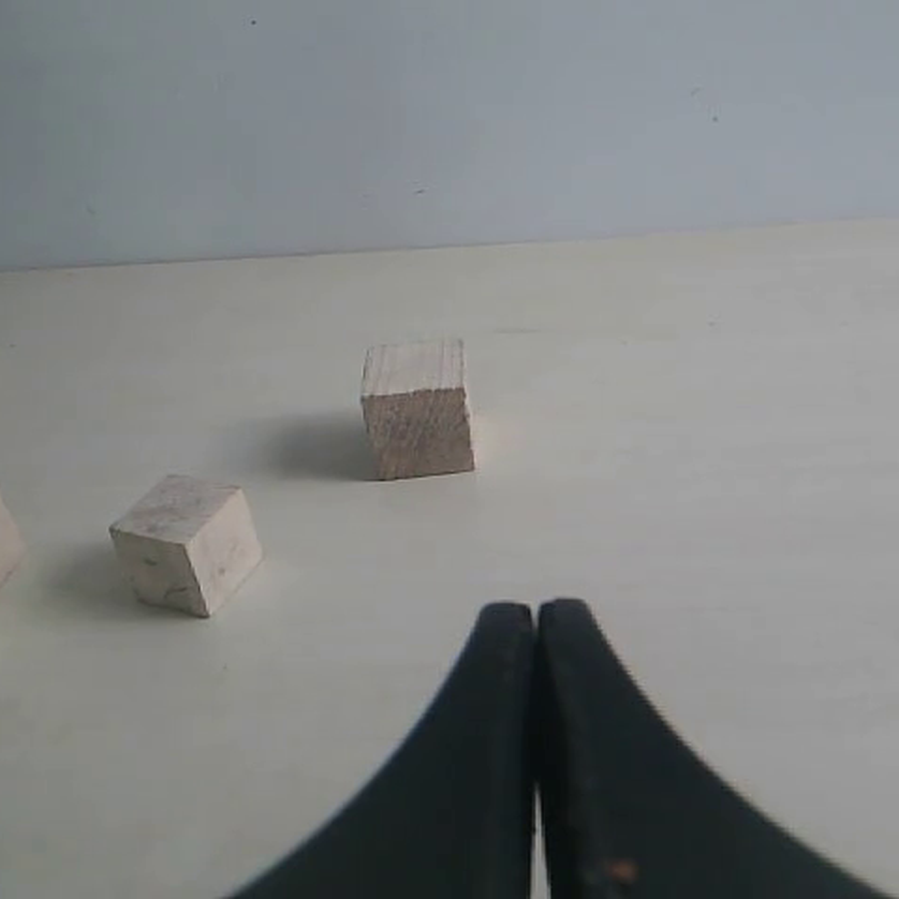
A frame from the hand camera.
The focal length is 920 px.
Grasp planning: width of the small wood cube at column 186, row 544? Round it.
To fit around the small wood cube at column 186, row 544, the fingers should spread 6 cm.
